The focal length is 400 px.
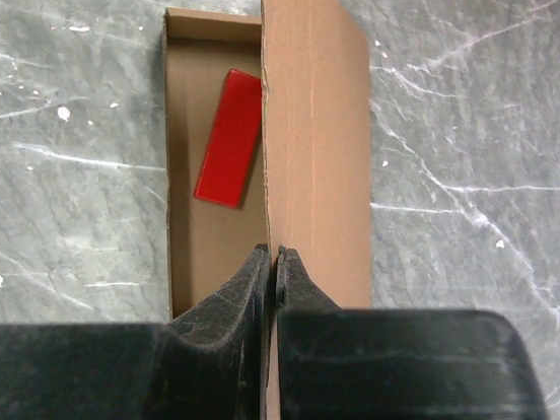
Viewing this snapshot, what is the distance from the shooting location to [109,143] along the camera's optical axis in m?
0.25

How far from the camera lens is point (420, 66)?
1.045 ft

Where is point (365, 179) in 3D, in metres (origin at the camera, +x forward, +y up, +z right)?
(0.281, 0.022, 0.061)

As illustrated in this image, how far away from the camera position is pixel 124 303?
25.9cm

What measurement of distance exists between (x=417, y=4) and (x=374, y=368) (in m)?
0.35

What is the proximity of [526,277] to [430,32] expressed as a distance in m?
0.24

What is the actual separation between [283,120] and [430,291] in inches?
9.63

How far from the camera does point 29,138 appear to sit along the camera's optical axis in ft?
0.78

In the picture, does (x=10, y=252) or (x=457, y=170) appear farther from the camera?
(x=457, y=170)

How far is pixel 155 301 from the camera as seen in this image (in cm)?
26.5

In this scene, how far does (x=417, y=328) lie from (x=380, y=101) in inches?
11.78

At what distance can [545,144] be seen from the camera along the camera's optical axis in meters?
0.36

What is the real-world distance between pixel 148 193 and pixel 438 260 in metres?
0.24

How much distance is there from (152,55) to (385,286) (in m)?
0.24

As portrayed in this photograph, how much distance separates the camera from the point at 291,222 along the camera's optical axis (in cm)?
15.7

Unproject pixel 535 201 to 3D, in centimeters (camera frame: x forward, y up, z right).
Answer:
(36.4, 0.8, 24.0)

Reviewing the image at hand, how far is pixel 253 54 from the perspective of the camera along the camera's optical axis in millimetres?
273

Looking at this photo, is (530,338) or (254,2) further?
(530,338)

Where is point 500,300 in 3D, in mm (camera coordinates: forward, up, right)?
(358, -83, 202)

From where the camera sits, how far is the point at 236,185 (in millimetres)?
265

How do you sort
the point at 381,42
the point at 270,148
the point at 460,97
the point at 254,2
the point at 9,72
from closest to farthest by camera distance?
the point at 270,148
the point at 9,72
the point at 254,2
the point at 381,42
the point at 460,97

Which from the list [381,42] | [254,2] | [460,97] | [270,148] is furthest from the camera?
[460,97]

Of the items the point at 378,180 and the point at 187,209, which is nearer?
the point at 187,209
